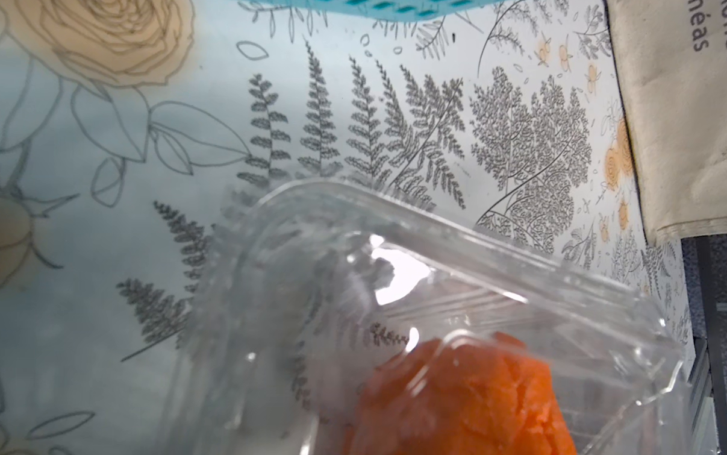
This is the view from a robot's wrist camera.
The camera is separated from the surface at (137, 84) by 9.9 cm.
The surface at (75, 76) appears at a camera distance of 9.1 cm.
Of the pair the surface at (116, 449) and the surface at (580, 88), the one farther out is the surface at (580, 88).
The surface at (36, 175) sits 8.5 cm from the camera.
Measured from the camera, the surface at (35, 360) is 8.1 cm away.
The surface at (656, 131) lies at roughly 33.5 cm from the camera.
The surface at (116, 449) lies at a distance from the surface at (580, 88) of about 30.6 cm.
